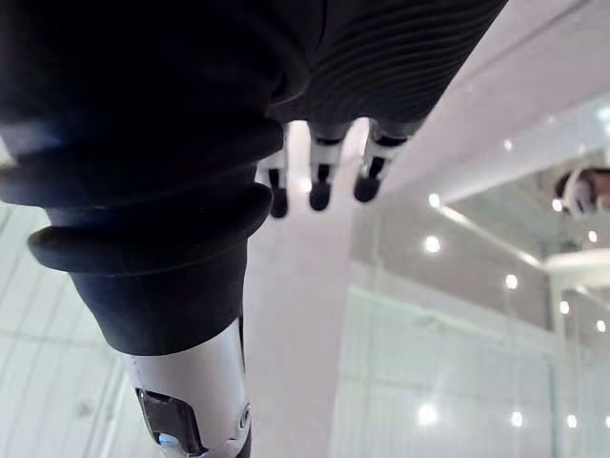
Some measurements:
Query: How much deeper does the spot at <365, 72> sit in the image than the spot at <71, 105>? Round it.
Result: 3 centimetres
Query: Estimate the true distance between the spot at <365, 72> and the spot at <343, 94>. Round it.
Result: 1 centimetre
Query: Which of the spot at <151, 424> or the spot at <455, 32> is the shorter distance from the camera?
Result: the spot at <455, 32>
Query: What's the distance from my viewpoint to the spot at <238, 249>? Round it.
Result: 7 centimetres
